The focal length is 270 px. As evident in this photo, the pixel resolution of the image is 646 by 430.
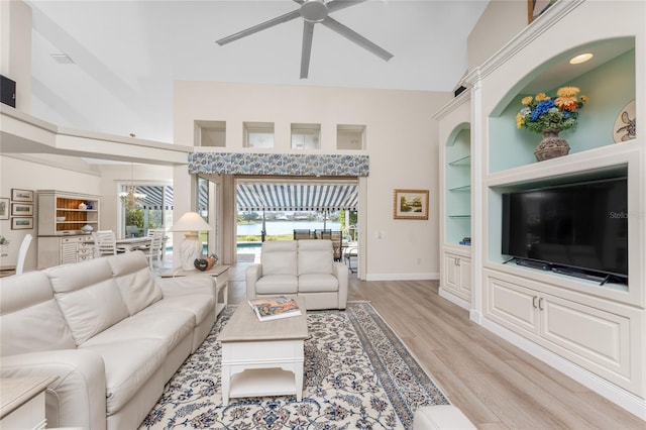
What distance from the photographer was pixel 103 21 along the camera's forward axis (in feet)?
12.8

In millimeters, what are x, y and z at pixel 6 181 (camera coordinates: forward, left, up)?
(5820, 6941, 742)

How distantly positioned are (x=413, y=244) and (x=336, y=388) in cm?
405

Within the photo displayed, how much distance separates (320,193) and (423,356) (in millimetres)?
8327

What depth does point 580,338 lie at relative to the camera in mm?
2059

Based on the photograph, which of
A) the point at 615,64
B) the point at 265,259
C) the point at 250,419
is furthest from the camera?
the point at 265,259

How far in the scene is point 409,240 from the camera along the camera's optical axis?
218 inches

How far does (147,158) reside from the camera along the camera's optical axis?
15.5 ft

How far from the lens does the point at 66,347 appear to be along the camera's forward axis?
163 cm

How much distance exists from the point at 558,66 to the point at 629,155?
4.34 ft

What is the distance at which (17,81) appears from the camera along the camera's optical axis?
383 cm

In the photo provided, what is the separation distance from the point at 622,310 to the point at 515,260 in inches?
46.0

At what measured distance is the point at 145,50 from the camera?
176 inches

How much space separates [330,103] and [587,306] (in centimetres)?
495

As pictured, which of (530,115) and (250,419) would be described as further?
(530,115)

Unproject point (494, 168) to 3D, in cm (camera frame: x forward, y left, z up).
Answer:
(305, -197, 54)

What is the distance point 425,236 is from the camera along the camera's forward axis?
219 inches

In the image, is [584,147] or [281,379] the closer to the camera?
[281,379]

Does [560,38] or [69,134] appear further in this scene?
[69,134]

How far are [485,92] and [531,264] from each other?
6.57 feet

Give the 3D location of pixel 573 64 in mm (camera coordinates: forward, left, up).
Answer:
(2498, -2362, 1421)

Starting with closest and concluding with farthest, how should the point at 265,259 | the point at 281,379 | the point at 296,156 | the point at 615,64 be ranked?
1. the point at 281,379
2. the point at 615,64
3. the point at 265,259
4. the point at 296,156

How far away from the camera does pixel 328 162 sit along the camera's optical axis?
5.36m
